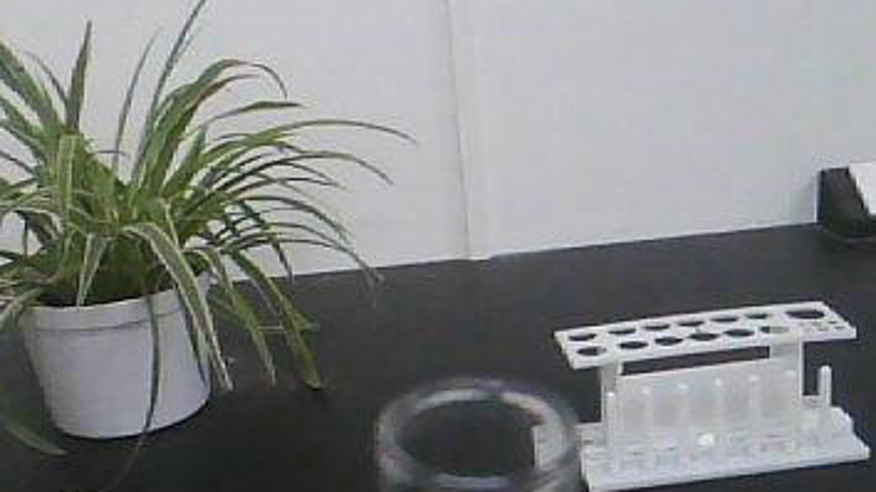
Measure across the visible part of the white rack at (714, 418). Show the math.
True size ~ 12.8 cm
Opposite edges: (702, 313), (722, 475)
Size in pixels = sqrt((722 - 702)**2 + (475 - 313)**2) = 163 px
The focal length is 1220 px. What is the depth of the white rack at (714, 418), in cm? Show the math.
Depth = focal length * true size / size in pixels = 1220 * 12.8 / 163 = 95.8 cm
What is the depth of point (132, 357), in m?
1.05
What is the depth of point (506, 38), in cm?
145.1
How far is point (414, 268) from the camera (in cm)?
150.0
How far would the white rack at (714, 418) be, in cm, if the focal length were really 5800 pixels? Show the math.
Depth = focal length * true size / size in pixels = 5800 * 12.8 / 163 = 455.5 cm
